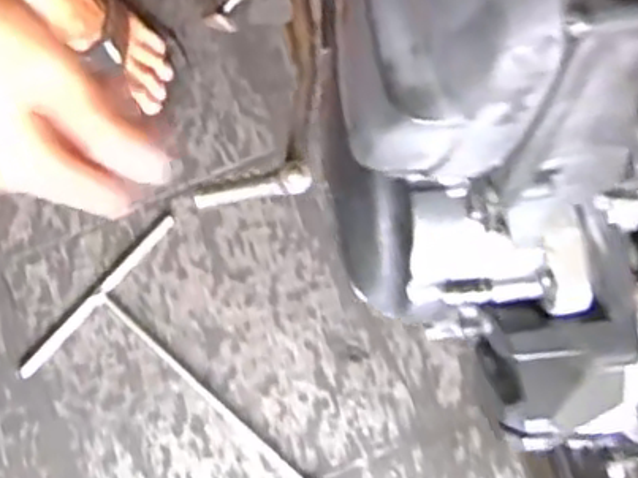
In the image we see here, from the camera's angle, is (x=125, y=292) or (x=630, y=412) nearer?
(x=630, y=412)

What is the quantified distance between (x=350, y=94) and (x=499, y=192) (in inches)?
3.49

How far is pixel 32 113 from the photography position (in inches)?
13.59

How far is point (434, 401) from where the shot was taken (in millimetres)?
851

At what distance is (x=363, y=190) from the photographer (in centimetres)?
56.0

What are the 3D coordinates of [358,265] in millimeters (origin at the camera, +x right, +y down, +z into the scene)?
(22, 15, 571)

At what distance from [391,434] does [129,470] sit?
23.3 centimetres

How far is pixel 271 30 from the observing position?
3.040 feet

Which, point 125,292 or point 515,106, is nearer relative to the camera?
point 515,106

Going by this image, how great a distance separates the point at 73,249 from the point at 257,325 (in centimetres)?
18.5

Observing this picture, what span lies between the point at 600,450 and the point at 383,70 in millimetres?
432

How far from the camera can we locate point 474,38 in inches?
15.26

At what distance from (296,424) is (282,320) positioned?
94mm

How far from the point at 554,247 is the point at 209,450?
413mm

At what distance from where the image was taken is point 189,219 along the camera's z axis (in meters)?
0.88

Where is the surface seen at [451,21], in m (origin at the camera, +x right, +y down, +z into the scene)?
(0.055, -0.091, 0.399)

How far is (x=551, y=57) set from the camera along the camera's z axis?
1.243 feet

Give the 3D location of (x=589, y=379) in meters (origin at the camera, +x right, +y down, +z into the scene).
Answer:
(0.147, 0.076, 0.538)

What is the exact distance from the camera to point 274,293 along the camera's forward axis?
2.833 feet

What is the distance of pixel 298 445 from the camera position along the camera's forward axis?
2.725ft

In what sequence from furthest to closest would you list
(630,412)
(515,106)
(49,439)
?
(49,439) > (630,412) > (515,106)

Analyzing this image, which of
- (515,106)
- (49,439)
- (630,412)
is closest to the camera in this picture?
(515,106)
